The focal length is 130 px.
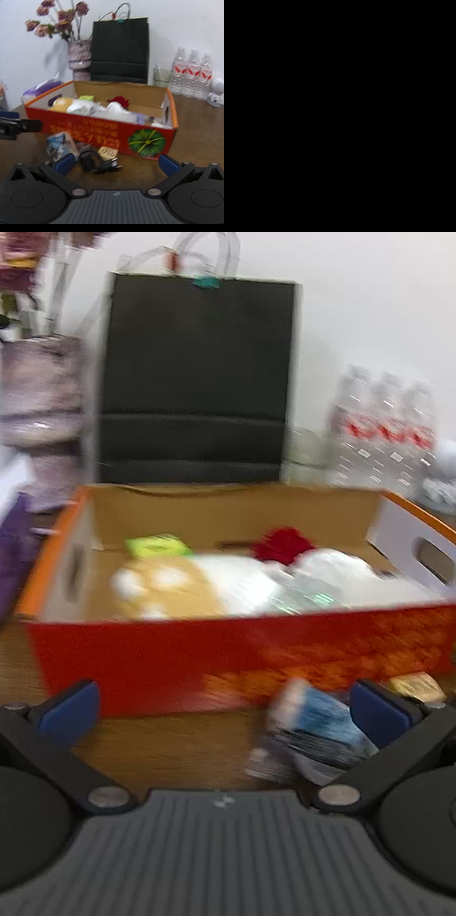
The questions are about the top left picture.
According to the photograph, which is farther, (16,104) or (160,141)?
(16,104)

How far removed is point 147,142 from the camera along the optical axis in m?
0.191

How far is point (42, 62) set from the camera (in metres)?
0.816

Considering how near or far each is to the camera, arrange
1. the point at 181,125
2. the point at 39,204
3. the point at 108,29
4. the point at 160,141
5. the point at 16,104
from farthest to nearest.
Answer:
the point at 16,104 → the point at 108,29 → the point at 181,125 → the point at 160,141 → the point at 39,204

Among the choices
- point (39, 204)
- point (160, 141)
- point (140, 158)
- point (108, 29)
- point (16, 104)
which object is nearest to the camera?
point (39, 204)

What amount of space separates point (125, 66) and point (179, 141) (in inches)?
14.75

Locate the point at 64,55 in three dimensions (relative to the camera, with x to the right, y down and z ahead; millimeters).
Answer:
(-306, -366, 727)

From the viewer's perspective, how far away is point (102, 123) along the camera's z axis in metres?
0.201

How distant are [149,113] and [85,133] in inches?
8.28

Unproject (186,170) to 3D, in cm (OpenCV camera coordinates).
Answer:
(5.0, 3.9, 7.0)

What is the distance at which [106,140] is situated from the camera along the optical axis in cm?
21.6

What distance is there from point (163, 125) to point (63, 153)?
8.70 inches

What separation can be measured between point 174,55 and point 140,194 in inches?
24.18

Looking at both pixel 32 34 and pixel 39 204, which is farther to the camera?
pixel 32 34

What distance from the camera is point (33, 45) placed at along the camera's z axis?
781 millimetres

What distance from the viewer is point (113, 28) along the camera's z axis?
466 mm

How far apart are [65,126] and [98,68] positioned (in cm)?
39.0

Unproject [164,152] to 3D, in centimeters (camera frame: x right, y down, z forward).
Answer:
(8.7, 6.7, 19.1)

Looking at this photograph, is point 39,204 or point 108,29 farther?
point 108,29

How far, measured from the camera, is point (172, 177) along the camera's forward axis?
63 mm

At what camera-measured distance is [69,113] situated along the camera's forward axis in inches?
8.45

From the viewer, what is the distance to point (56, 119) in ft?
0.770

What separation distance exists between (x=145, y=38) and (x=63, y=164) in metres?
0.494
